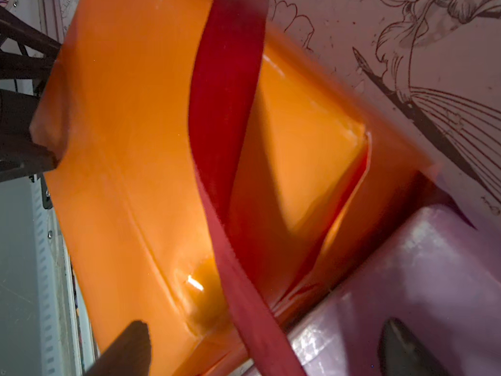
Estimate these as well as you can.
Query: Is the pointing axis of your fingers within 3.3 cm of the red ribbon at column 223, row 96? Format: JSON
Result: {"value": false}
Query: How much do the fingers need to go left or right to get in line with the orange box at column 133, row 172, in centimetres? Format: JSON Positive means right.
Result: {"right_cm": -5.3}
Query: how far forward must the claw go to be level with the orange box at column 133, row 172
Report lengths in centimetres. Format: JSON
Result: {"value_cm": 5.1}
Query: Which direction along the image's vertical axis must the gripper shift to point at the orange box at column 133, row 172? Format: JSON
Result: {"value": "up"}
